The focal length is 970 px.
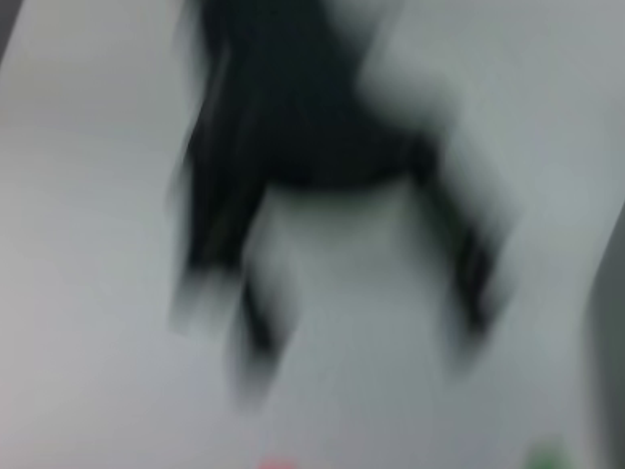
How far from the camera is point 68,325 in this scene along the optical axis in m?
0.469

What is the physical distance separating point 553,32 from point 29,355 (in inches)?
14.79

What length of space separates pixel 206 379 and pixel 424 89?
0.757ft

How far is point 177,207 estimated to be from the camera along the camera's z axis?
0.515 metres

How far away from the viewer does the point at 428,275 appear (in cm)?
49.9

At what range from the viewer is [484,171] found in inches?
21.41

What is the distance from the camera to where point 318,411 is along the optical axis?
0.449 meters

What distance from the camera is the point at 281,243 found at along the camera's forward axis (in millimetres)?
506

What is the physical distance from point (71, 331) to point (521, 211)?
0.243 metres

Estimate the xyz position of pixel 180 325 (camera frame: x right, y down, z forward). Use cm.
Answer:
(-6.3, 4.4, 47.3)

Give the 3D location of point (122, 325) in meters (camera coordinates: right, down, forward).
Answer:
(-0.090, 0.043, 0.471)

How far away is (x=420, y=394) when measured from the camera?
0.458 meters

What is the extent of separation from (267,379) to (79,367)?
86mm

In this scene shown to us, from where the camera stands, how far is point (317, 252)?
503mm

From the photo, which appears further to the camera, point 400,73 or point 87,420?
point 400,73

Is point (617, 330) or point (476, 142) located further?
point (476, 142)

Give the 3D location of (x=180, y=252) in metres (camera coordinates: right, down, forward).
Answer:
(-0.067, 0.009, 0.498)

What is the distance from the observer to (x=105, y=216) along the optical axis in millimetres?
510

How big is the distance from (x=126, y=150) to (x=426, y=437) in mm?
227

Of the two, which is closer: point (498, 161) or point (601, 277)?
point (601, 277)

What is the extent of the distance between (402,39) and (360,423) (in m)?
0.264
